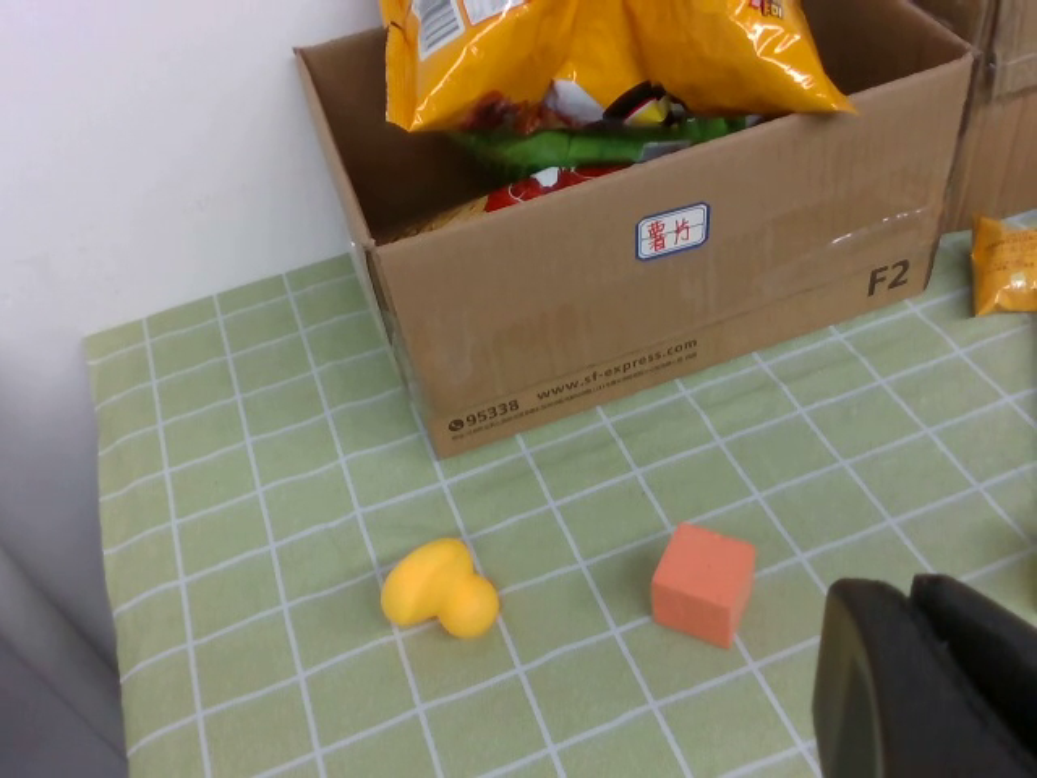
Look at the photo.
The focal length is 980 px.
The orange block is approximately 0.043 m in width.
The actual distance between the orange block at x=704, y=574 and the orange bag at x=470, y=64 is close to 0.261 m.
